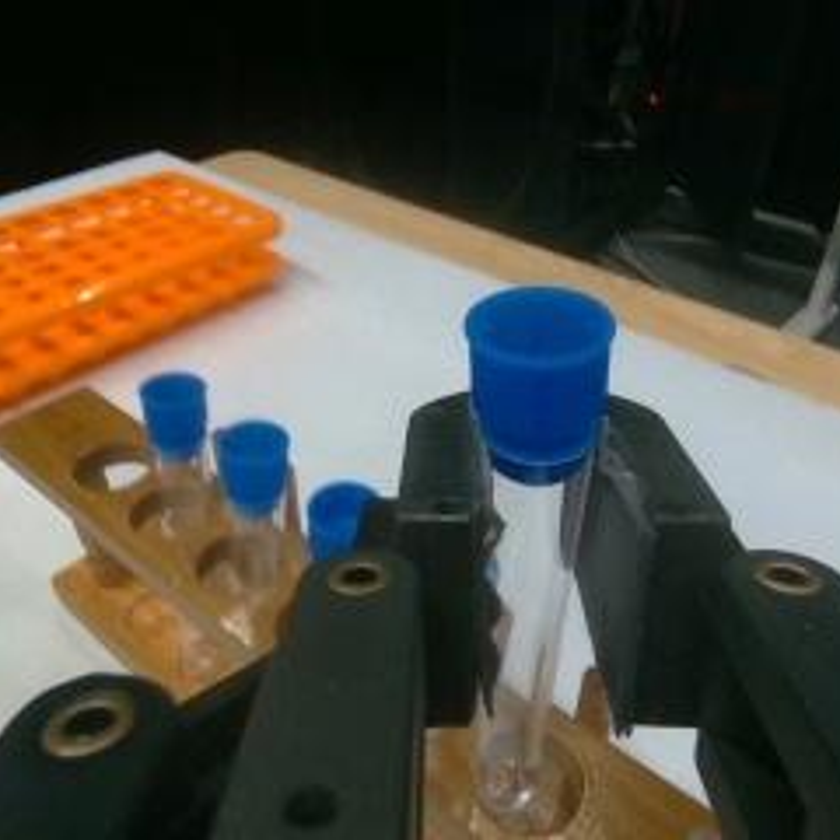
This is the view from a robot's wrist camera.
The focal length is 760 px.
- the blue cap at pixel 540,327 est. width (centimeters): 1.2
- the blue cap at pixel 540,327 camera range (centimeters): 7.0
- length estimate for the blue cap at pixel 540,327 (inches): 0.8
